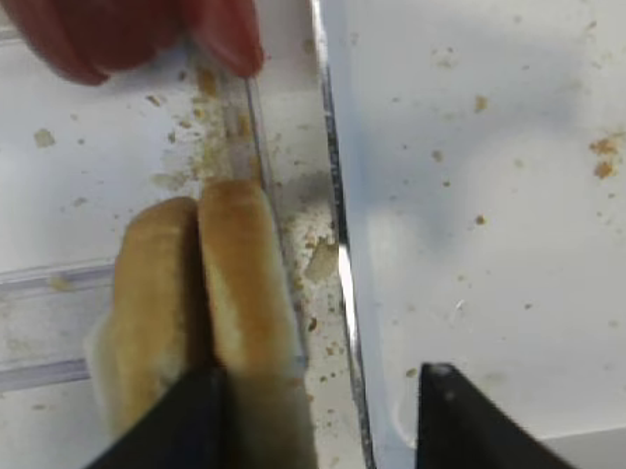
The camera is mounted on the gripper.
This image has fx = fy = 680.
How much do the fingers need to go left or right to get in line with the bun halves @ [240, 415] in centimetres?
Left by 1.4 cm.
